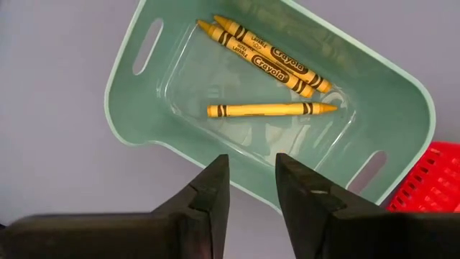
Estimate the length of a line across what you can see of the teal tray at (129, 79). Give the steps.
Physical size ≈ 15.6 cm
Edges: (126, 35), (414, 164)
Size in pixels = √((414 − 126)² + (164 − 35)²) = 316 px
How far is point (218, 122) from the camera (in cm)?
18.1
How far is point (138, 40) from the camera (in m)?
0.12
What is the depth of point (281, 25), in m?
0.14
